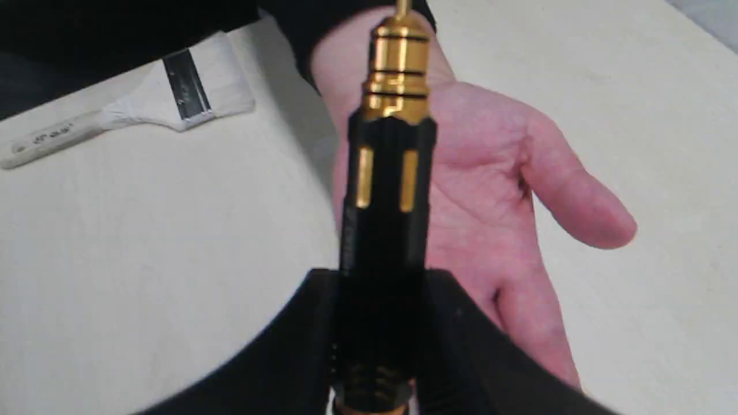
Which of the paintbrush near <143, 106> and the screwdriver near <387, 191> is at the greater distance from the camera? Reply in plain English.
As for the paintbrush near <143, 106> and the screwdriver near <387, 191>, the farther away is the paintbrush.

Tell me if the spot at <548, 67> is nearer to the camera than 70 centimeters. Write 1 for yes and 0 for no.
1

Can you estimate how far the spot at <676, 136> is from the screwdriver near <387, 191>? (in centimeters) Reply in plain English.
The spot at <676, 136> lies at a distance from the screwdriver near <387, 191> of about 39.9 centimeters.

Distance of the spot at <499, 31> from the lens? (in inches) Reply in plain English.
Relative to the camera, the spot at <499, 31> sits at a depth of 19.6 inches.

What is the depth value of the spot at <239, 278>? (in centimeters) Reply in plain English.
The spot at <239, 278> lies at roughly 38.5 centimeters from the camera.

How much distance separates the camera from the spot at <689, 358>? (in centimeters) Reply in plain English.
The distance between the lens and the spot at <689, 358> is 32.4 centimeters.

